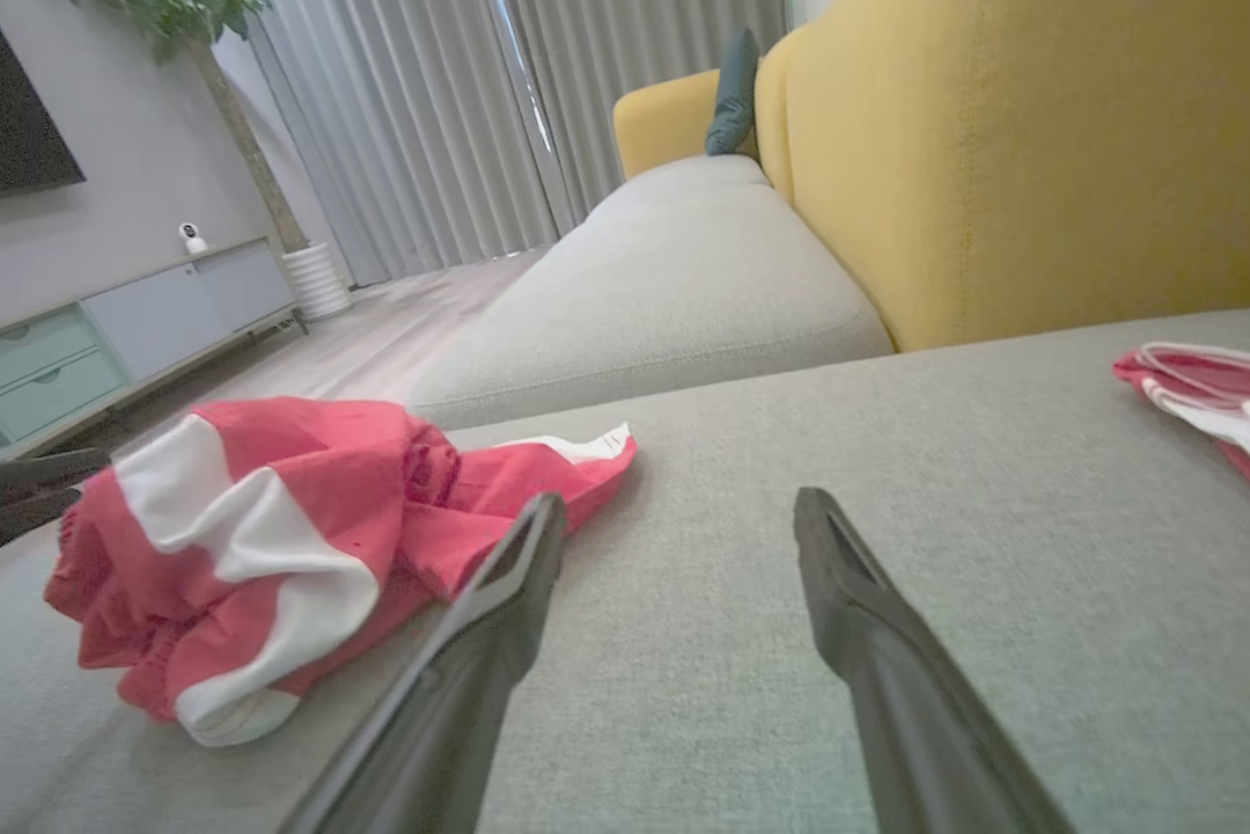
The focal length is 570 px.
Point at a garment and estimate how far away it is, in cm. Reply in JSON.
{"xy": [298, 517], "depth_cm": 21.1}
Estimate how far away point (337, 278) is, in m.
3.306
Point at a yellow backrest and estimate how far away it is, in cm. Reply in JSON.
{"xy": [1049, 160], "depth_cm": 41.5}
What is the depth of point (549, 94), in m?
3.299
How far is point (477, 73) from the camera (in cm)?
324.1
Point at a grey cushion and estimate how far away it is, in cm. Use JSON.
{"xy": [689, 293], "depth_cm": 66.3}
